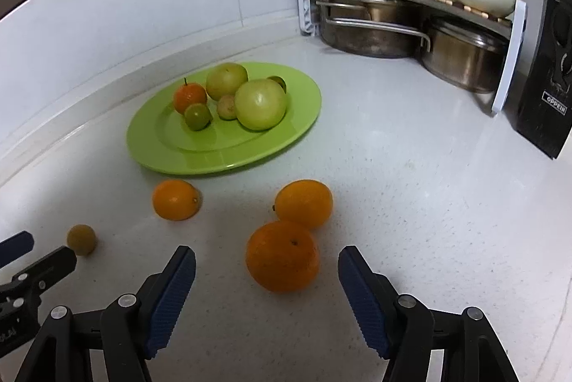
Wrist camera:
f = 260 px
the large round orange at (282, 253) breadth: 4 cm
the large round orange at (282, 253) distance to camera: 13 cm
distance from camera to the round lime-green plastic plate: 25 cm
